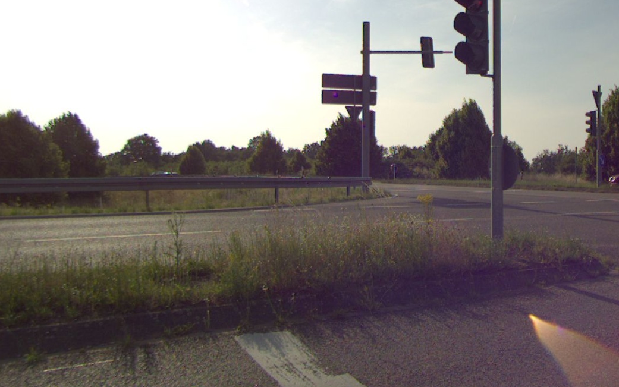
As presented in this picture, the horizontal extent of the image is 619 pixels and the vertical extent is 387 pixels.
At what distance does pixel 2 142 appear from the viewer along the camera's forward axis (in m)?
40.0

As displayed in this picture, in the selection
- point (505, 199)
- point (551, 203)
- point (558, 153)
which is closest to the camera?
point (551, 203)

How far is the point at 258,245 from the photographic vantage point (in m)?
6.19

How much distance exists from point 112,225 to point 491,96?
753 centimetres

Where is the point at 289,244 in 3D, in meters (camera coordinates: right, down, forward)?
(-0.18, 0.49, 6.07)

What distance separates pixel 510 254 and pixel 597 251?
1757mm

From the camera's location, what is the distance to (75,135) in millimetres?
58233

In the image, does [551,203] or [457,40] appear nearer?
[457,40]

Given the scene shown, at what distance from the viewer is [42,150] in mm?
41907

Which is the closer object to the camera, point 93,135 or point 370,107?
point 370,107

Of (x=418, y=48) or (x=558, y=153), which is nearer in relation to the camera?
(x=418, y=48)

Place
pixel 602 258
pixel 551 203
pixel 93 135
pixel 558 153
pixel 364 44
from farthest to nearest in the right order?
pixel 558 153
pixel 93 135
pixel 364 44
pixel 551 203
pixel 602 258

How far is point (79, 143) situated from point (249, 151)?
23.9m

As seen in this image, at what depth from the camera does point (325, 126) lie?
66163mm

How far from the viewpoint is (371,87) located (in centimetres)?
2603

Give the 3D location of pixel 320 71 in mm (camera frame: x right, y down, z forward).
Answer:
(539, -5157, 25707)

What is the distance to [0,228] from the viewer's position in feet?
36.5

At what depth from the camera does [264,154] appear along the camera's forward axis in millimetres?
76260

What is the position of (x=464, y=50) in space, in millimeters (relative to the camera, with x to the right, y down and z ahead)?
(2061, -1828, 7524)

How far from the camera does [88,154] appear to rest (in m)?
57.7

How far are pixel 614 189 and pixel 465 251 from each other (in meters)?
18.8

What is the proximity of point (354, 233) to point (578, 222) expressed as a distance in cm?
705

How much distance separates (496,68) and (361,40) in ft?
61.2
